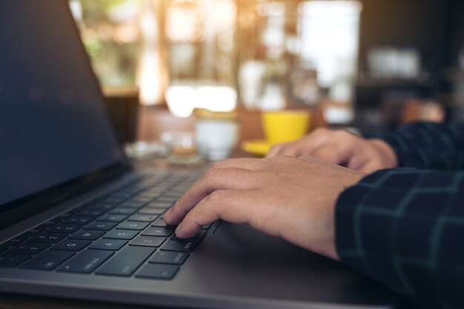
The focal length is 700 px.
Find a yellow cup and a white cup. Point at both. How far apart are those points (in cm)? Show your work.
Yellow cup: pixel (285, 125), depth ~ 120.4 cm
White cup: pixel (217, 137), depth ~ 121.1 cm
Offset in the image plane ~ 12.0 cm
Depth offset = 121.1 - 120.4 = 0.7 cm
Total distance = sqrt(offset in the image plane**2 + depth offset**2) = sqrt(12.0**2 + 0.7**2) = 12.0 cm
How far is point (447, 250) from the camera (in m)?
0.501
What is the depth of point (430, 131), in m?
1.083
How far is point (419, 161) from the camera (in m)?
1.018
